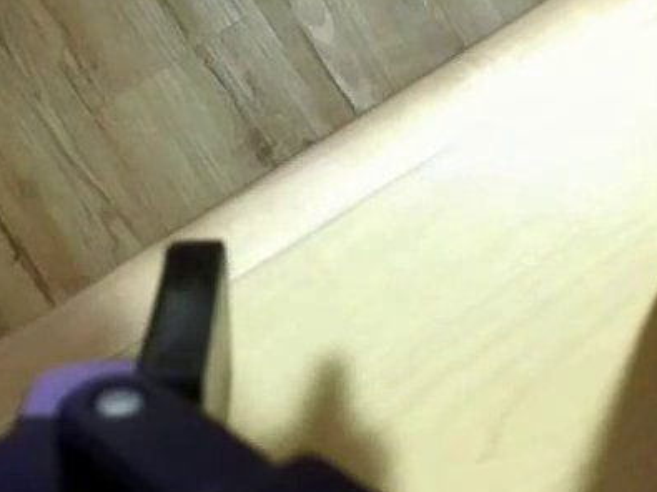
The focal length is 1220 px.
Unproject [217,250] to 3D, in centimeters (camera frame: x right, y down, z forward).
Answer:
(-1.4, 0.0, 15.0)

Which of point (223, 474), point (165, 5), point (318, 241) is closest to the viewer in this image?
point (223, 474)

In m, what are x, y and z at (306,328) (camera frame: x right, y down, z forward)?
(-0.008, 0.030, 0.451)

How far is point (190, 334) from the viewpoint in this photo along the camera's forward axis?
0.133 m

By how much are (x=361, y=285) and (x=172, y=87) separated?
784mm

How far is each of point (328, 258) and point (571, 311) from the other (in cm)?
9.4

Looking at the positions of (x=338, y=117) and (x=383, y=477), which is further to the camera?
(x=338, y=117)

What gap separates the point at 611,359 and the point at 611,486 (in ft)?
0.158

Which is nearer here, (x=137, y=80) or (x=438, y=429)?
(x=438, y=429)

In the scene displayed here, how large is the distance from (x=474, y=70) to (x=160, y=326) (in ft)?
1.093

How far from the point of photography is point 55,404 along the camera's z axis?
119 millimetres

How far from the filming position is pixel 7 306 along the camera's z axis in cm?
120.3

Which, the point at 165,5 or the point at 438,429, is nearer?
the point at 438,429

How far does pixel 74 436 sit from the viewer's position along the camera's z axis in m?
0.113

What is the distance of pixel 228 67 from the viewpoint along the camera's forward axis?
120.1 centimetres

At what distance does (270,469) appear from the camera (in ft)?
0.328

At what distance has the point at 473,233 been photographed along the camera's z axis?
0.452 meters

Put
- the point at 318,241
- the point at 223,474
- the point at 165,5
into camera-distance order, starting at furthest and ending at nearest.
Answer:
the point at 165,5 > the point at 318,241 > the point at 223,474

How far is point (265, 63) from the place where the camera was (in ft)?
3.951

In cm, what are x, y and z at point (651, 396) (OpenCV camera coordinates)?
(12.2, 5.7, 46.5)

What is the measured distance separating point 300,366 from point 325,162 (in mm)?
76

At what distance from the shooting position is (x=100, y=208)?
120.3 cm

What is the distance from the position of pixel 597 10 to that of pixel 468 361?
0.140m
